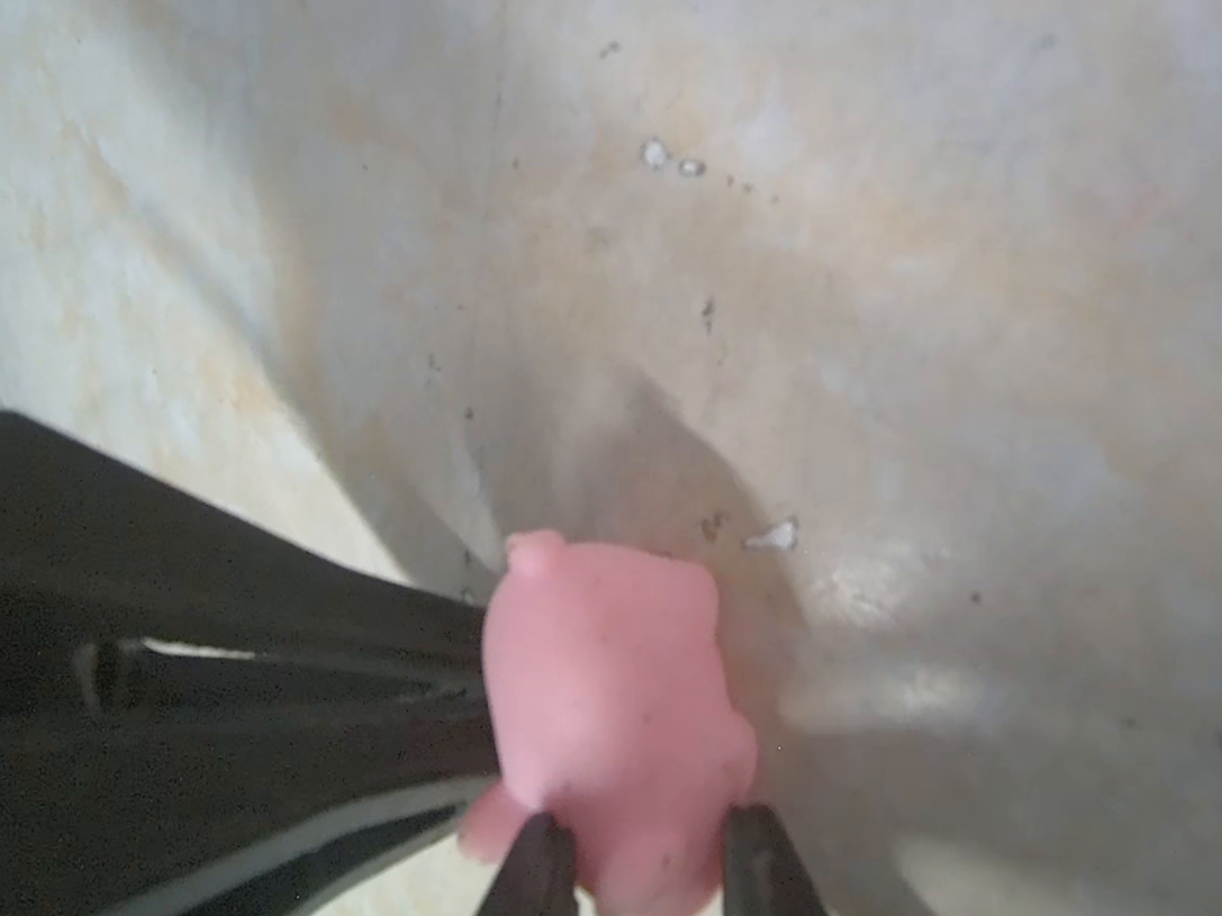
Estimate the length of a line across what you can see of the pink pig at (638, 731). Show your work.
Real size ≈ 3.2 cm
Edge pixels: (491, 714), (755, 746)
Size in the image = √((755 - 491)² + (746 - 714)²) = 266 px
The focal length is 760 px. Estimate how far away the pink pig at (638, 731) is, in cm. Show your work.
Distance = focal length × real size / size in the image = 760 × 3.2 / 266 = 9.1 cm
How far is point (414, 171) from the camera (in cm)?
13.0
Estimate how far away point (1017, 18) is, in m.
0.070
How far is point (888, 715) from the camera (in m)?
0.086
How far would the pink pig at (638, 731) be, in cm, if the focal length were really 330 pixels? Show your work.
Distance = focal length × real size / size in the image = 330 × 3.2 / 266 = 4.0 cm
